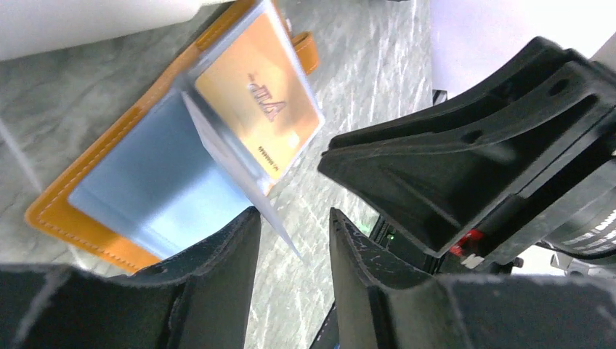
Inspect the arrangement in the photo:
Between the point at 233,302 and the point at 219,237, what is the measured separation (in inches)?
0.83

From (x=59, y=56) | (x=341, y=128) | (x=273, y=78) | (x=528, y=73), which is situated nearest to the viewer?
(x=59, y=56)

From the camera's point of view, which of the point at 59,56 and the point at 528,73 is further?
the point at 528,73

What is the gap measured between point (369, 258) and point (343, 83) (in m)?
0.213

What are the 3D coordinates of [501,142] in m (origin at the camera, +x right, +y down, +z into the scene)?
(0.080, -0.014, 0.129)

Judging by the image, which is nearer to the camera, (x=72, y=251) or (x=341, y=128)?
(x=72, y=251)

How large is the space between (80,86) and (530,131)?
17.8cm

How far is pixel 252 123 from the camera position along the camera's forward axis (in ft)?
0.583

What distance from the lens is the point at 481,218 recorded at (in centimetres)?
14.2

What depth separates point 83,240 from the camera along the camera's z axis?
0.415ft

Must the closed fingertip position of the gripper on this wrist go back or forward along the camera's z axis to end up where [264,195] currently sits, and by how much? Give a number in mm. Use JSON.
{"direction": "forward", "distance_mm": 55}

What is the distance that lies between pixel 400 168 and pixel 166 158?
113 mm

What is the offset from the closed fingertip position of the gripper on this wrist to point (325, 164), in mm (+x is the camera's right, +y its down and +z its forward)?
(16, -24, 23)

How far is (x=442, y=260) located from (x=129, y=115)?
363 millimetres

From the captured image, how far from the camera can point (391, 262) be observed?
0.083m

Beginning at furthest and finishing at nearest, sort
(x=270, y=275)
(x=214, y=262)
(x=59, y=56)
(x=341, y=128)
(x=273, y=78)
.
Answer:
(x=341, y=128), (x=270, y=275), (x=273, y=78), (x=59, y=56), (x=214, y=262)

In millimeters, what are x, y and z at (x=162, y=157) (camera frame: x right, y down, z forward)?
(-67, -9, 144)

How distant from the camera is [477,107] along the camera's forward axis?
0.154 meters

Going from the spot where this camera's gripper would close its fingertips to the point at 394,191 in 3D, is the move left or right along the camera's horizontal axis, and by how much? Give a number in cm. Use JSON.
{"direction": "right", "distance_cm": 5.3}

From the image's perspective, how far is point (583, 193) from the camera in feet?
0.387

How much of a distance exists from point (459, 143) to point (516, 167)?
2.4 cm

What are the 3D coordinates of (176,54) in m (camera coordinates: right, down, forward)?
(-0.061, -0.057, 0.146)

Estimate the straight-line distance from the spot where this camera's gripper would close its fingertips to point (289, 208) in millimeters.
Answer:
99

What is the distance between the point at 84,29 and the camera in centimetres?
9.4

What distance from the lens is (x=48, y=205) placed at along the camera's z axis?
0.115 meters

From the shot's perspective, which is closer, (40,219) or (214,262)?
(214,262)

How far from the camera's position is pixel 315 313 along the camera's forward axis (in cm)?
32.6
